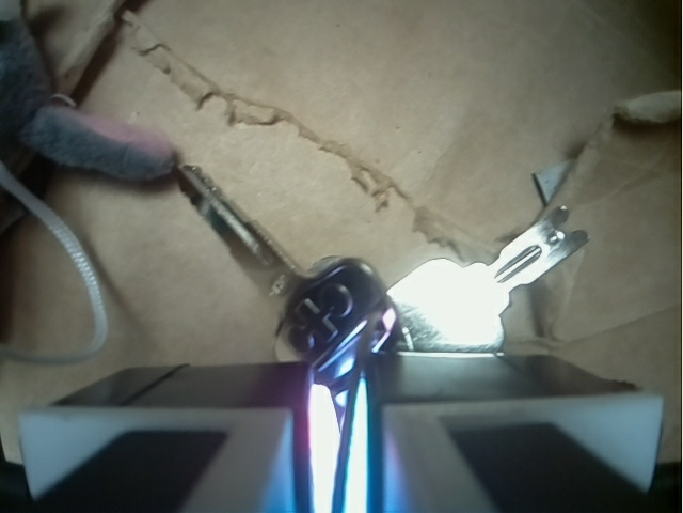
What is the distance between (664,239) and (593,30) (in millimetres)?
51

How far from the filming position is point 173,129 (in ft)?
0.24

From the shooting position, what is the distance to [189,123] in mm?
74

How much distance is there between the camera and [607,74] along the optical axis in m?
0.07

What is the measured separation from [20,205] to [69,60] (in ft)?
0.10

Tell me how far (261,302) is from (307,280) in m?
0.01

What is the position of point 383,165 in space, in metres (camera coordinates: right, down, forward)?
(0.013, -0.020, 0.075)

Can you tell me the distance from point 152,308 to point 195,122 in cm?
4.0

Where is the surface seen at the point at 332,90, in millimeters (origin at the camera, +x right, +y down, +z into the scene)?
(2, -37, 75)

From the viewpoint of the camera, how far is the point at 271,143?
0.07 m

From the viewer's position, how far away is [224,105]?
74 mm

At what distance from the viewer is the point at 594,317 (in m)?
0.07

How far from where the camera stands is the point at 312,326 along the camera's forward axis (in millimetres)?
71

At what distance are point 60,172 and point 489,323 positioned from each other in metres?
0.10

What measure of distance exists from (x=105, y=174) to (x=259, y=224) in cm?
3.5

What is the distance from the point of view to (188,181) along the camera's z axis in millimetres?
73

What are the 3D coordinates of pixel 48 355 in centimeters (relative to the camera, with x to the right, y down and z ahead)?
(-6.0, 2.0, 7.3)

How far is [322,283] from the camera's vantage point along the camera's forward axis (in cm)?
7.1
